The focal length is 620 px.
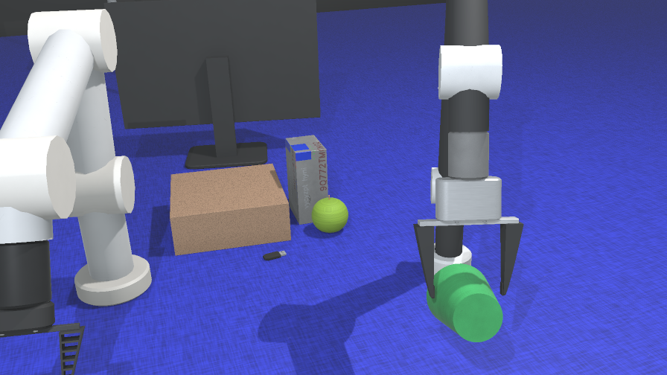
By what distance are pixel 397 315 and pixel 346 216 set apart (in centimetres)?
30.8

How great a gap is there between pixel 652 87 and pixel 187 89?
1.687 meters

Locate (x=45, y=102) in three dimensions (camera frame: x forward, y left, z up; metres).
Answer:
(0.780, 0.361, 0.107)

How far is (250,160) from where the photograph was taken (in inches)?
65.54

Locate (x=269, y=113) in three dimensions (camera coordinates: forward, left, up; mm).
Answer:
(1688, 173, 201)

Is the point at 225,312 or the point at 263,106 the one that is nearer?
the point at 225,312

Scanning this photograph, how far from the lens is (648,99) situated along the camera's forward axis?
7.010ft

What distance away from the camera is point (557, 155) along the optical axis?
1.656 meters

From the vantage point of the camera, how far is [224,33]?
1.594m

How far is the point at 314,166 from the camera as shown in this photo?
1.278 m

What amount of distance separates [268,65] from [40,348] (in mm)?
934

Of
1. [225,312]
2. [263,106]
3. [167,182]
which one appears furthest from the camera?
[263,106]

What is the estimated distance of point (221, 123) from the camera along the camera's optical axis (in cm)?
165.7

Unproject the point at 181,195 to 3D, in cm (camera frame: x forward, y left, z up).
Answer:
(127.3, 31.2, -1.6)

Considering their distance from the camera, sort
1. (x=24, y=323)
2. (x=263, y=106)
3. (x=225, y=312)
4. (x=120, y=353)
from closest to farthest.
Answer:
(x=24, y=323)
(x=120, y=353)
(x=225, y=312)
(x=263, y=106)

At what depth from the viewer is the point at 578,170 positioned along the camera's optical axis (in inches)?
61.37

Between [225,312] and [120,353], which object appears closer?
[120,353]

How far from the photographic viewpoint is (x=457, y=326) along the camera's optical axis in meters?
0.734

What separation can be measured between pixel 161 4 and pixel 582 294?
3.855 feet

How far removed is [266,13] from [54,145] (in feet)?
3.221

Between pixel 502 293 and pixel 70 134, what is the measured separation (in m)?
0.691

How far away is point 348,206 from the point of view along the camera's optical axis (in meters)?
1.398
